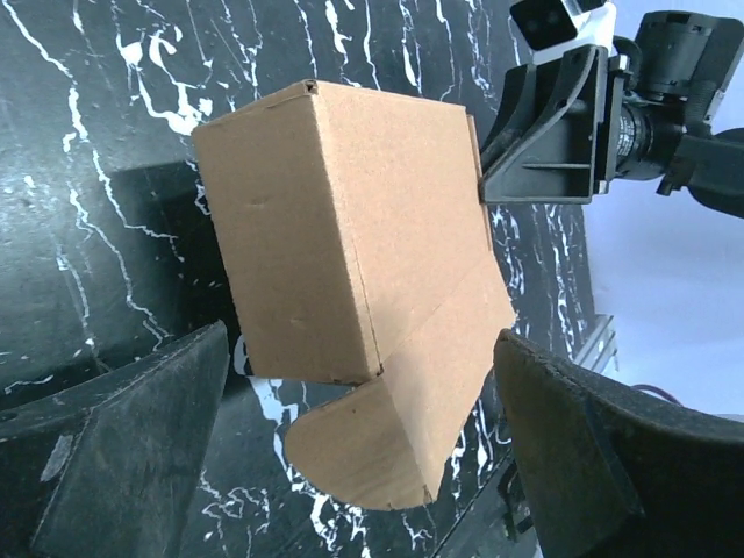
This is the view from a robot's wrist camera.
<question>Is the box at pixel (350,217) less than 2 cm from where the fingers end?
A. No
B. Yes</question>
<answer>A</answer>
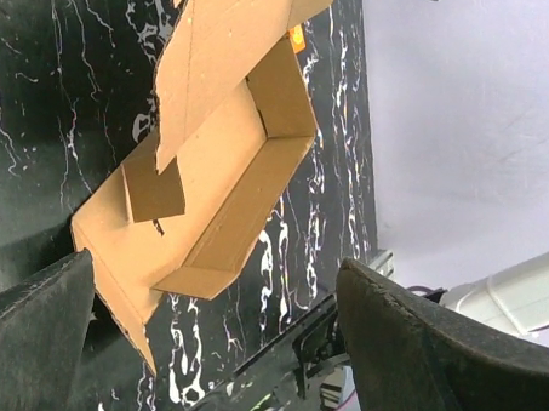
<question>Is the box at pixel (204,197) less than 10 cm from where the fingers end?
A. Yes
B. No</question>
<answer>B</answer>
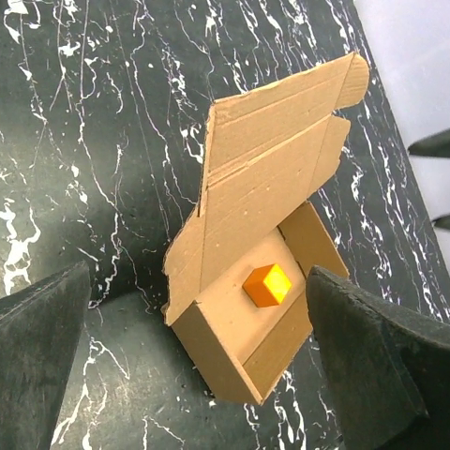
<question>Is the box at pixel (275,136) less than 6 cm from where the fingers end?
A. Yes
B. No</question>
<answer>B</answer>
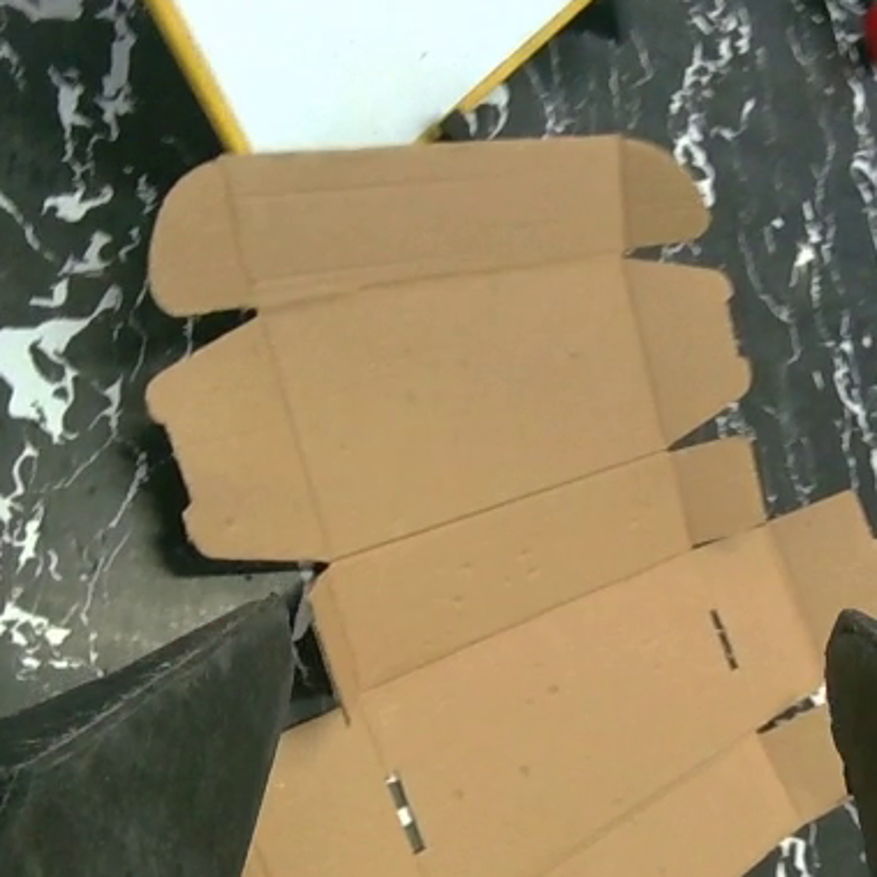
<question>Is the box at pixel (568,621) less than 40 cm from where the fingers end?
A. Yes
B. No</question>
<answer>A</answer>
